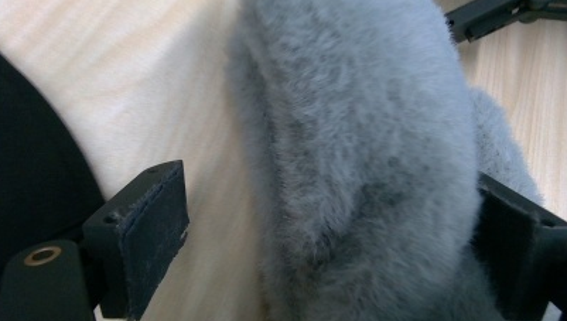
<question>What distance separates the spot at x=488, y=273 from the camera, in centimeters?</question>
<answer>7.7 centimeters</answer>
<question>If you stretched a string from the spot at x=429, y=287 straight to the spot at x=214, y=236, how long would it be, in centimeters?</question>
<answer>7.2 centimeters</answer>
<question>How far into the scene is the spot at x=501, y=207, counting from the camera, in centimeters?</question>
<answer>7.5 centimeters</answer>
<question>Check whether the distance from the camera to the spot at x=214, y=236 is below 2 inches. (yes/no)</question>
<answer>no</answer>
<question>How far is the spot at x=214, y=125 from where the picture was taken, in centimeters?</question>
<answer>12.5 centimeters</answer>
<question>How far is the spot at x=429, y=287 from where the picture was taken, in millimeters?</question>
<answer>74 millimeters</answer>
